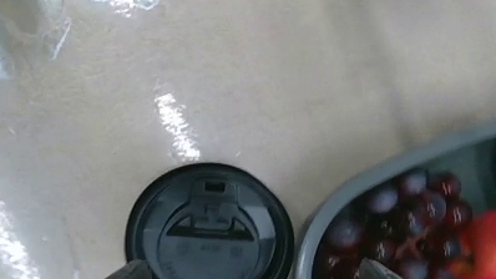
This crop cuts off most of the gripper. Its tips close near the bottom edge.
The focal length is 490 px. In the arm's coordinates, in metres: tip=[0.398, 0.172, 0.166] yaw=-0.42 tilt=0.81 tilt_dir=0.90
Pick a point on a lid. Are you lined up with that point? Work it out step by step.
Lid: pixel (208, 228)
Going straight down, the gripper lands at: (198, 220)
Error right in the image ≈ 0.007 m
Error up in the image ≈ -0.005 m
Image right, in the arm's axes = (cos(yaw), sin(yaw)) = (cos(-0.42), sin(-0.42)) = (0.913, -0.408)
Image up, in the arm's axes = (-sin(yaw), cos(yaw)) = (0.408, 0.913)
Move = error right · image right + error up · image up = 0.007 · (0.913, -0.408) + (-0.005) · (0.408, 0.913) = (0.004, -0.007) m
New position = tip + move = (0.398, 0.172) + (0.004, -0.007) = (0.402, 0.165) m
Distance to move = √(0.004² + (-0.007)²) = 0.008 m
Lined up (within 0.02 m)? 0.008 < 0.02, so yes
